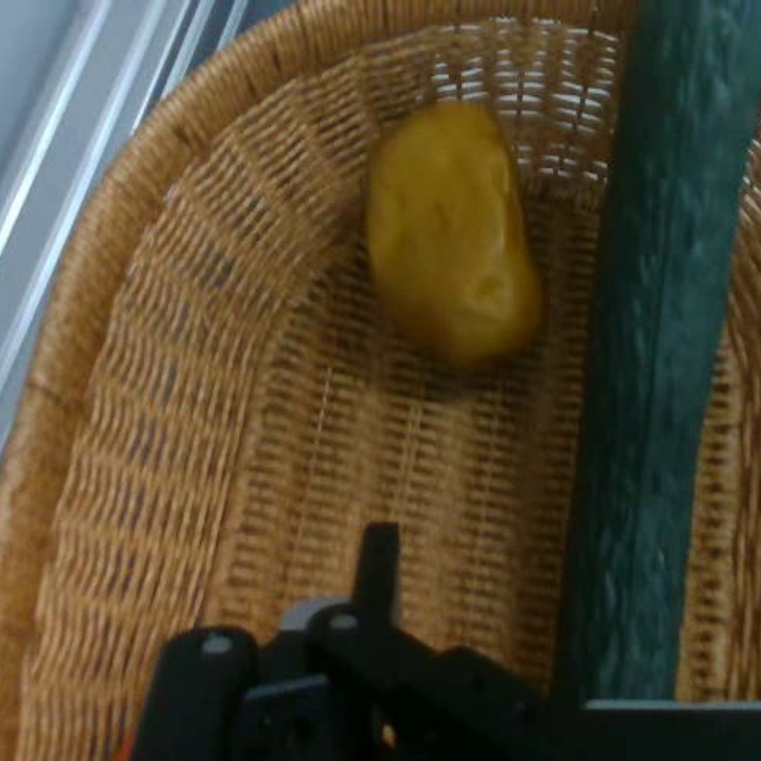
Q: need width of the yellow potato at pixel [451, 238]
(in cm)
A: 5.4 centimeters
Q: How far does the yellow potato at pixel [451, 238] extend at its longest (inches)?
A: 3.5 inches
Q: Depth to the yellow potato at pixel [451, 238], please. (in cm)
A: 31.4 centimeters
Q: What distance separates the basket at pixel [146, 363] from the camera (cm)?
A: 32.1 centimeters
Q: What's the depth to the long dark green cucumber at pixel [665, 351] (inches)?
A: 10.5 inches
